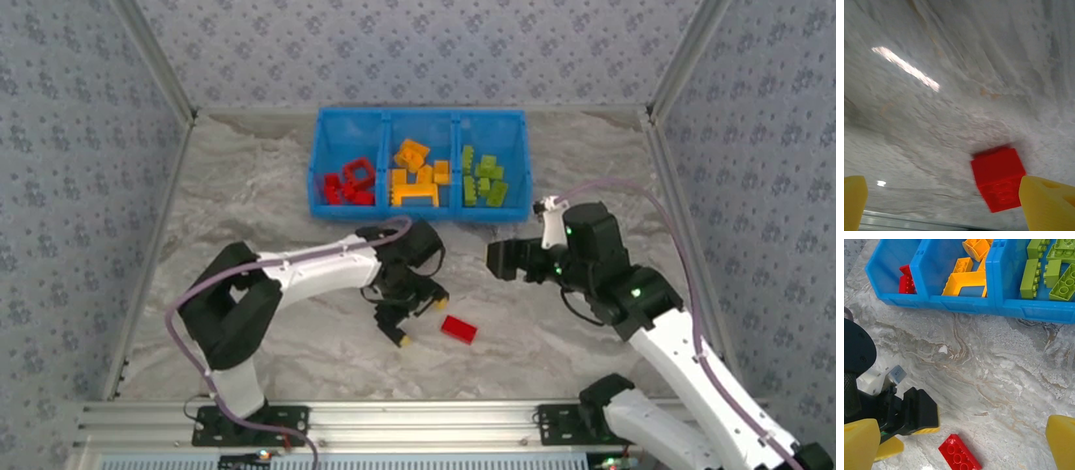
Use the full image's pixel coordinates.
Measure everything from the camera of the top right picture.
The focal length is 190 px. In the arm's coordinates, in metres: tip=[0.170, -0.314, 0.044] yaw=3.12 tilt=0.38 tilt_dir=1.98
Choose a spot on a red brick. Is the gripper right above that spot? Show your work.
Red brick: at (999, 177)
Where the gripper would land: (934, 138)
Offset right in the image ≈ 0.036 m
Offset up in the image ≈ -0.019 m
Image right, in the arm's axes = (cos(yaw), sin(yaw)) = (cos(3.12), sin(3.12)) = (-1.000, 0.022)
Image up, in the arm's axes = (-sin(yaw), cos(yaw)) = (-0.022, -1.000)
Move = offset right · image right + offset up · image up = 0.036 · (-1.000, 0.022) + (-0.019) · (-0.022, -1.000) = (-0.036, 0.020) m
Target = tip + move = (0.170, -0.314) + (-0.036, 0.020) = (0.134, -0.294) m
Length of the move = √((-0.036)² + 0.020²) = 0.041 m
Lined up (within 0.02 m)? 0.041 ≥ 0.02, so no
